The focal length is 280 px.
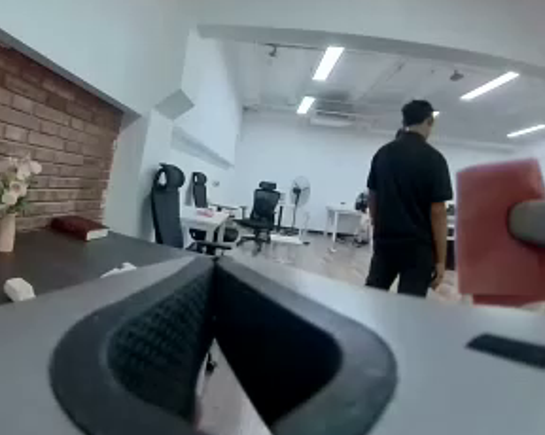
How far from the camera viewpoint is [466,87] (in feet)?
13.94

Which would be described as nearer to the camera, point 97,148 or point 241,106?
point 97,148

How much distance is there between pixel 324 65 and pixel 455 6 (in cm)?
216.3

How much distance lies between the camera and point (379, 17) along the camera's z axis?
159.2cm

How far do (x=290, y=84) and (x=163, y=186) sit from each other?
4.08m

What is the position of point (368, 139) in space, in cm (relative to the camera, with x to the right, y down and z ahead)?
(202.4, -152.7, 580.0)

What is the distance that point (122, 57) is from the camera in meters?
1.10

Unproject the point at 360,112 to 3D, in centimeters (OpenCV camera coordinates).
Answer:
(186.8, -203.4, 557.7)

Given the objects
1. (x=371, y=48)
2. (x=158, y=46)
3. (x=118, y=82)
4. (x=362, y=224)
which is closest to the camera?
(x=118, y=82)

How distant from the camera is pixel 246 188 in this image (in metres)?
5.80

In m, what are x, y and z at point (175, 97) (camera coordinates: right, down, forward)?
(-0.600, -0.730, 1.583)

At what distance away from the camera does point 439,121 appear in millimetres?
5727

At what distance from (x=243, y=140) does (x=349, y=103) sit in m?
2.33

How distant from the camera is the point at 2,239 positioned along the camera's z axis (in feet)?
2.27

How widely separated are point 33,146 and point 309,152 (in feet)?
17.40

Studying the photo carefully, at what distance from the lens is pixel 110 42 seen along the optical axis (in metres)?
0.98

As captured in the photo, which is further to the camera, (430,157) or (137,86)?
(430,157)

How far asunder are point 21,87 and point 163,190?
1.06 metres

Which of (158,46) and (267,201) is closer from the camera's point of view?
(158,46)

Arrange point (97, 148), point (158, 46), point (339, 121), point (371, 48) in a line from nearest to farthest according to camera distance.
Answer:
1. point (97, 148)
2. point (158, 46)
3. point (371, 48)
4. point (339, 121)

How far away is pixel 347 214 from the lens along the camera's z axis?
6327mm

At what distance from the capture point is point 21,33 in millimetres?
510

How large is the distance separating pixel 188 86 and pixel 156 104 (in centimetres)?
27.1
